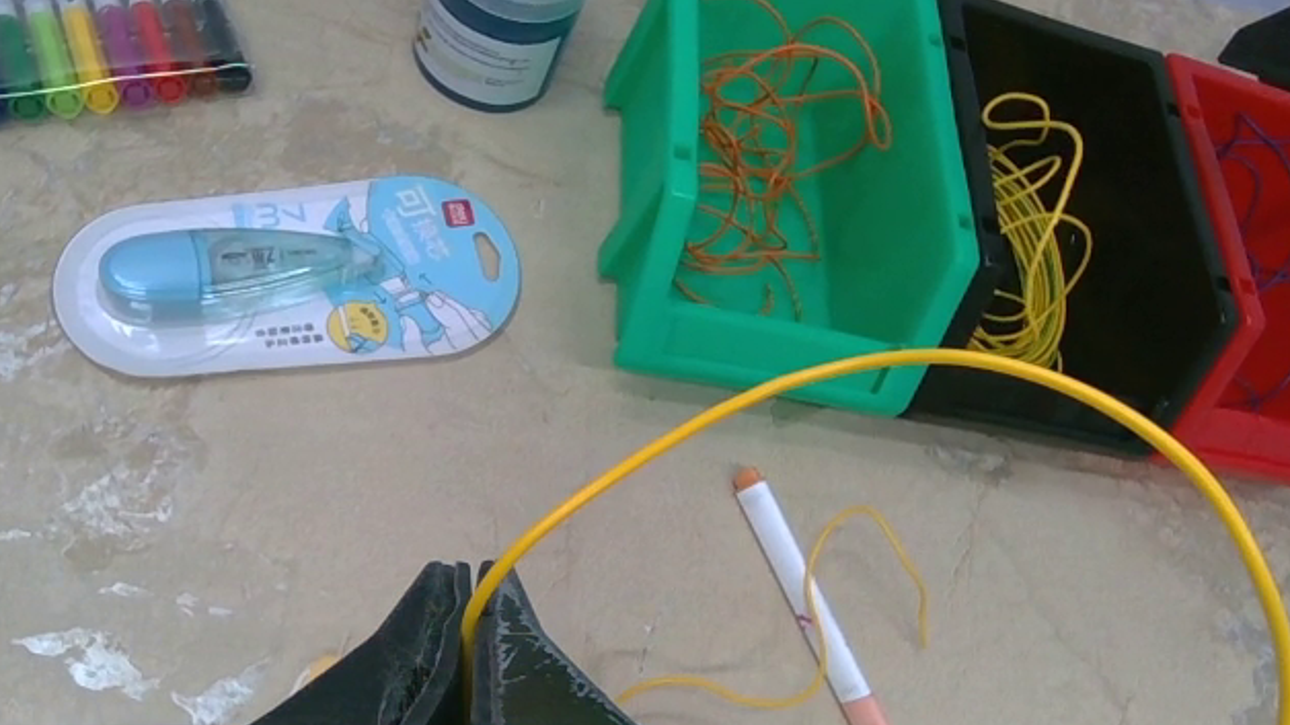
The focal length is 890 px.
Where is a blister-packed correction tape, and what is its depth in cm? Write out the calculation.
Pixel: (342, 274)
Edges: (54, 297), (516, 258)
Size in pixels = sqrt((516 - 54)^2 + (297 - 258)^2) = 464 px
Physical size ≈ 16.9 cm
Depth = focal length * physical size / size in pixels = 890 * 16.9 / 464 = 32.4 cm
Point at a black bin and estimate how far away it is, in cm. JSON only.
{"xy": [1151, 319], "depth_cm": 37.3}
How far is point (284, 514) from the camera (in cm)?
29.8
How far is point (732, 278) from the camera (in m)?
0.381
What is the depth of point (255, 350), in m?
0.313
